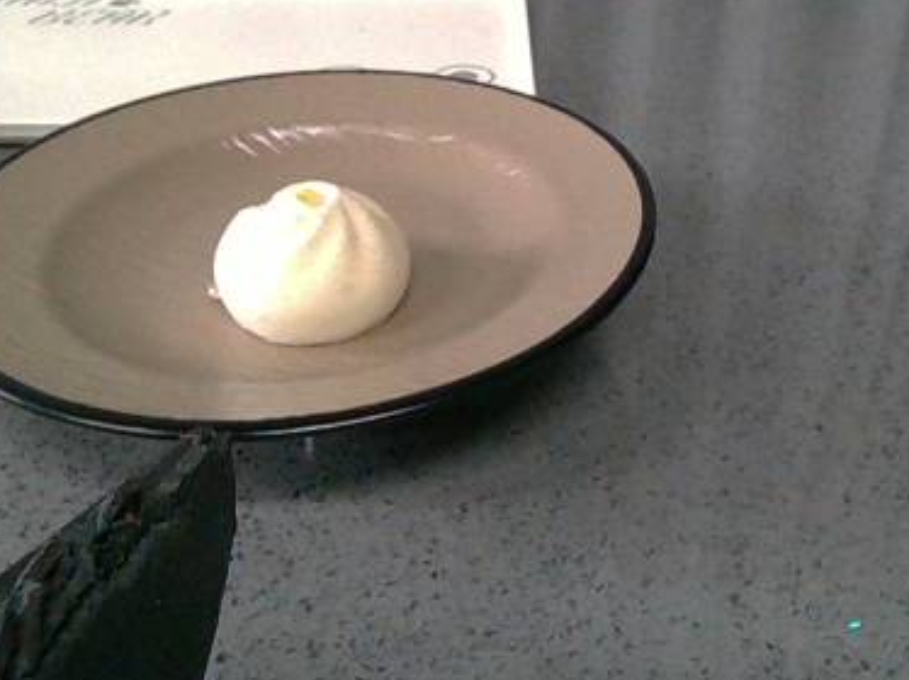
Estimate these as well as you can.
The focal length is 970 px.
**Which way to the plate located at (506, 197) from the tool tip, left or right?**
Looks like left.

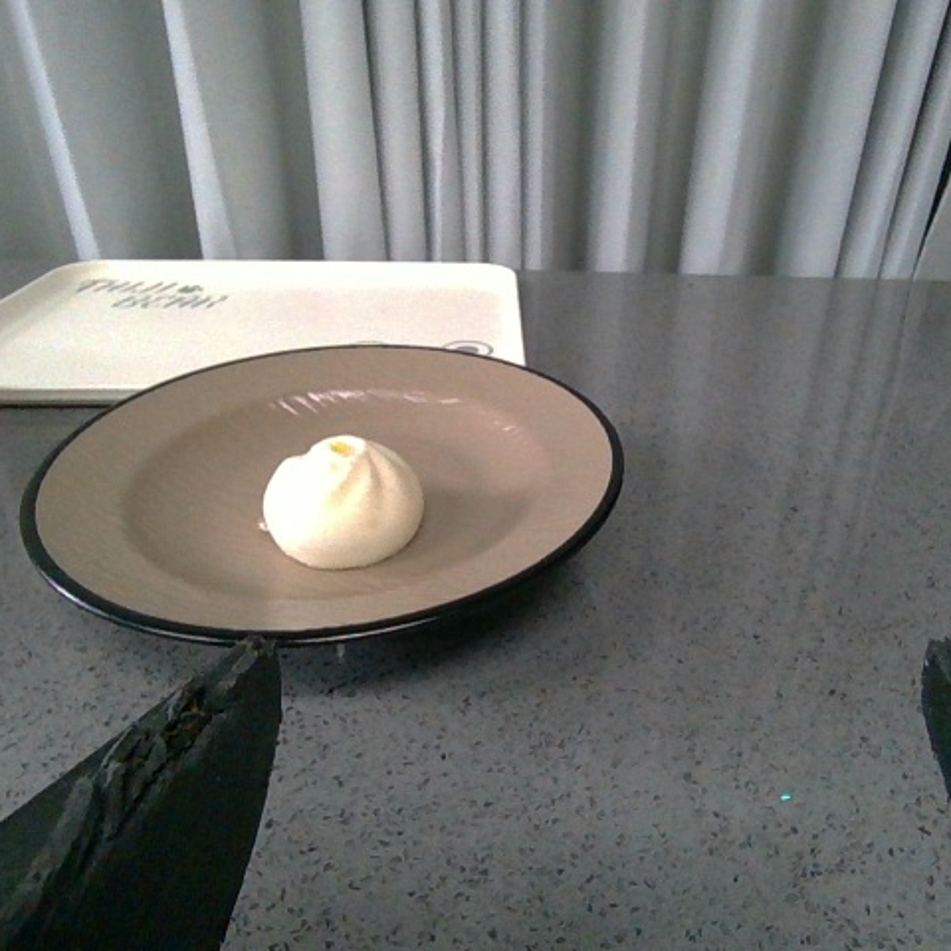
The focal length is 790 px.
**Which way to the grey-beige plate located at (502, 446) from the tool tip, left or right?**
Looks like left.

